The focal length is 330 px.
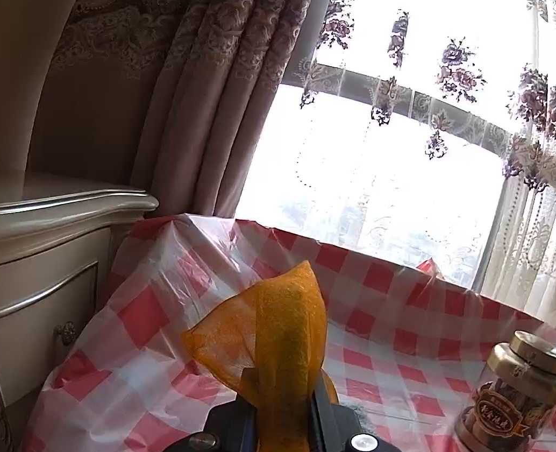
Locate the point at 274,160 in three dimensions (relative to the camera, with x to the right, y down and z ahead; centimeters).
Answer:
(-0.8, -15.3, 75.6)

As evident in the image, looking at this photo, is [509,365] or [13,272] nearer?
[13,272]

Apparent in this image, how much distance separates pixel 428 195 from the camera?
0.746m

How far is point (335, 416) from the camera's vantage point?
0.264 feet

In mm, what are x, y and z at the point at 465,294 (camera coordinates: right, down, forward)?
(429, 138, 659)

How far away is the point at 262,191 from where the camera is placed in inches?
29.83

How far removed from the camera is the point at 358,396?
422 mm

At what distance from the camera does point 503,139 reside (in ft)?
2.277

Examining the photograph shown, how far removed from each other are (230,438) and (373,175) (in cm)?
74.0

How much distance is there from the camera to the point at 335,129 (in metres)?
0.749

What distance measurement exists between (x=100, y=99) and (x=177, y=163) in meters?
0.265

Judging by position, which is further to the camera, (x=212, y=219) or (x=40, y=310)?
(x=212, y=219)

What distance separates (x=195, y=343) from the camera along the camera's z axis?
4.23 inches

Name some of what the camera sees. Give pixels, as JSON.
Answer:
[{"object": "orange mesh pouch", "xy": [279, 346]}]

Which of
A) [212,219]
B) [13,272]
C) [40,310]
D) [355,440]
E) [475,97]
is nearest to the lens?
[355,440]

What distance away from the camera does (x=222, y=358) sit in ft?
0.332

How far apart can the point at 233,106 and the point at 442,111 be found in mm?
503

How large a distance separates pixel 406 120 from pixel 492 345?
0.568m
